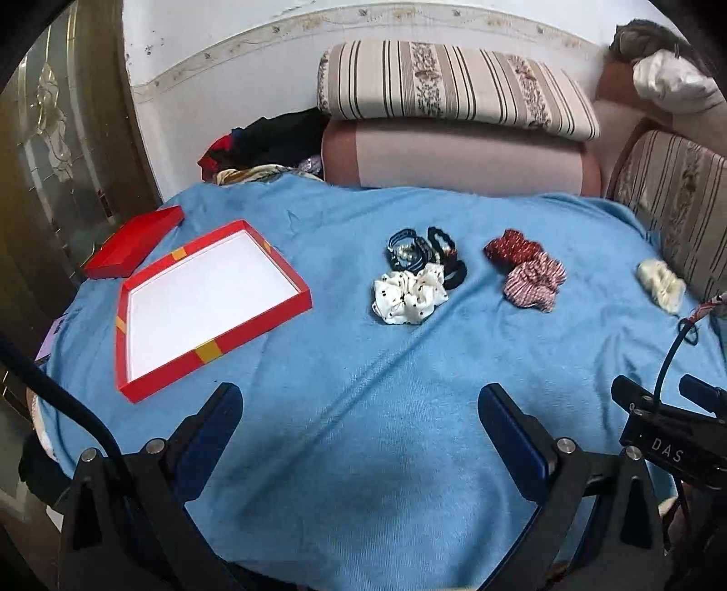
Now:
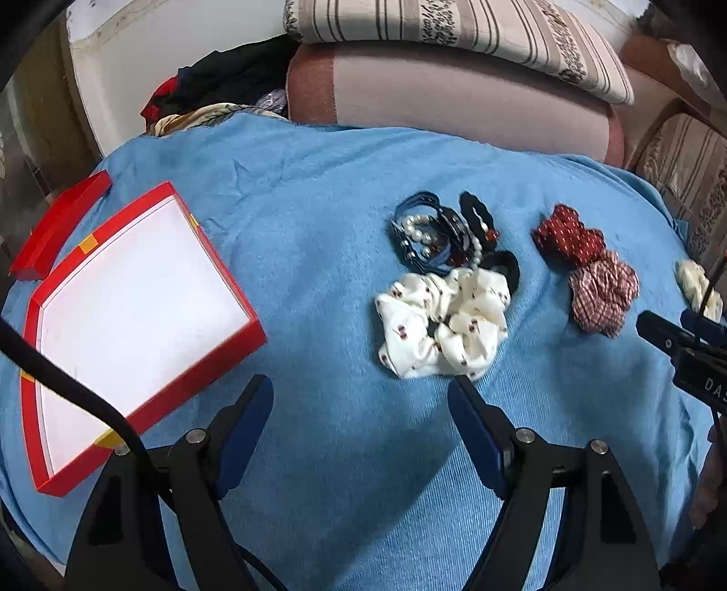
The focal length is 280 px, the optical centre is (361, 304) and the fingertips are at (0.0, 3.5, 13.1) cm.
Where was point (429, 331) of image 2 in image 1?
[401, 297]
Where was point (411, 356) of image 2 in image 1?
[388, 304]
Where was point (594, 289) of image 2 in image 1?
[522, 277]
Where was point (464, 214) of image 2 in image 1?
[429, 239]
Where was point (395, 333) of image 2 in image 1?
[380, 294]
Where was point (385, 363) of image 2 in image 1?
[375, 311]
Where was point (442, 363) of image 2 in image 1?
[406, 311]
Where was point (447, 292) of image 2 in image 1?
[412, 278]
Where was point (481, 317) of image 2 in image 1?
[425, 284]
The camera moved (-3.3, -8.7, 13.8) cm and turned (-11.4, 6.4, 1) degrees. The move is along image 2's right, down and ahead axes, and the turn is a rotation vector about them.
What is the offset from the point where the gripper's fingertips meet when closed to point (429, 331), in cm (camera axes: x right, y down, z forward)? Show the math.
Match in image 1: (401, 297)
Lens distortion: small
Corrected for the turn = (401, 297) rotated by (11.4, -6.4, -1) degrees = (369, 240)
Parallax in y = 240 - 331 = -91 px
Pixels from centre = 240 - 304 = -64 px
Depth = (focal length * move down - pixels from centre * move ahead) / parallax = (280 * (-8.7) - (-64) * 13.8) / (-91) = (-2436 - (-883.2)) / (-91) = -1552.8 / (-91) = 17.1 cm
Right of the camera = (x - centre x) * depth / focal length = (429 - 361) * 17.1 / 280 = 4.2 cm
Down from the camera = (y - centre y) * depth / focal length = (331 - 304) * 17.1 / 280 = 1.6 cm
From the fingertips = (right, down, depth) - fingertips = (4.2, 1.6, 17.1) - (0.0, 3.5, 13.1) = (4.2, -1.9, 4.0) cm
If I closed now, would that point be between the fingertips? no
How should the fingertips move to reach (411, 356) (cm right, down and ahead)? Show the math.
Match in image 1: (388, 304)
Lens distortion: small
Corrected for the turn = (388, 304) rotated by (11.4, -6.4, -1) degrees = (356, 247)
Parallax in y = 247 - 356 = -109 px
Pixels from centre = 247 - 304 = -57 px
Depth = (focal length * move down - pixels from centre * move ahead) / parallax = (280 * (-8.7) - (-57) * 13.8) / (-109) = (-2436 - (-786.6)) / (-109) = -1649.4 / (-109) = 15.1 cm
Right of the camera = (x - centre x) * depth / focal length = (411 - 361) * 15.1 / 280 = 2.7 cm
Down from the camera = (y - centre y) * depth / focal length = (356 - 304) * 15.1 / 280 = 2.8 cm
From the fingertips = (right, down, depth) - fingertips = (2.7, 2.8, 15.1) - (0.0, 3.5, 13.1) = (2.7, -0.7, 2.0) cm
If I closed now, would that point be between the fingertips? no
